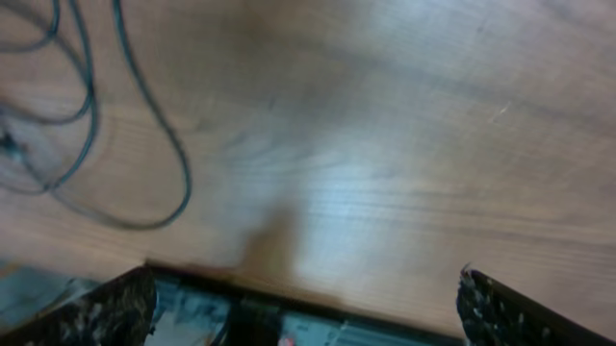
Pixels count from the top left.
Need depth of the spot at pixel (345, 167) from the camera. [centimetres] approx. 29.0 cm
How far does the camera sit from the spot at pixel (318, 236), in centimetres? approx. 33.6 cm
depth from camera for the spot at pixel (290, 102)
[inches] approx. 10.4 in
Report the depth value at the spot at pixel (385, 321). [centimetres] approx. 39.7 cm
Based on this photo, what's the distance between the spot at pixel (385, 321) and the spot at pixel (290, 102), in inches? approx. 12.0 in
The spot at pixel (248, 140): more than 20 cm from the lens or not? yes
